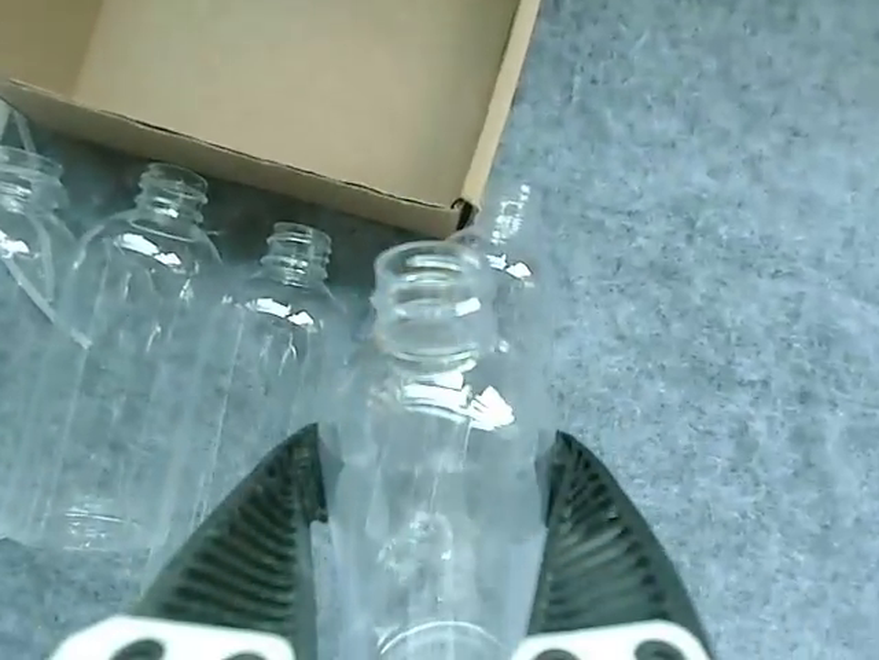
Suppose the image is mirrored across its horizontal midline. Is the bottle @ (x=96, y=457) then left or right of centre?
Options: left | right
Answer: left
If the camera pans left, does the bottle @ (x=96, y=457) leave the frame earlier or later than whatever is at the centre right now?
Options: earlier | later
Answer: later
